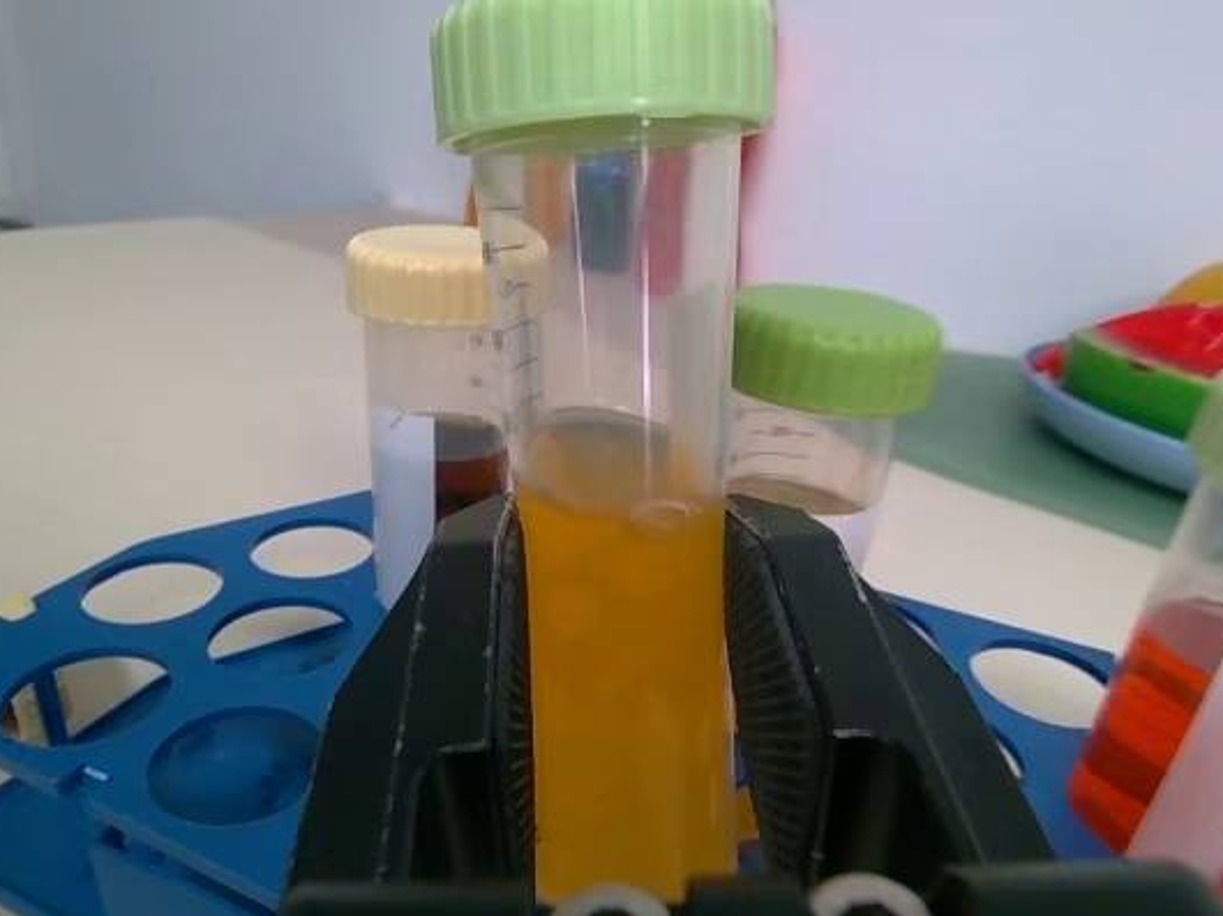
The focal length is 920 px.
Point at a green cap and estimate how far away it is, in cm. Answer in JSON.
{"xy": [594, 44], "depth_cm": 7.7}
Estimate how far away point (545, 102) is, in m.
0.079
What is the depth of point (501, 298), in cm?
9.5
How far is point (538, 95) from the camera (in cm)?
7.9
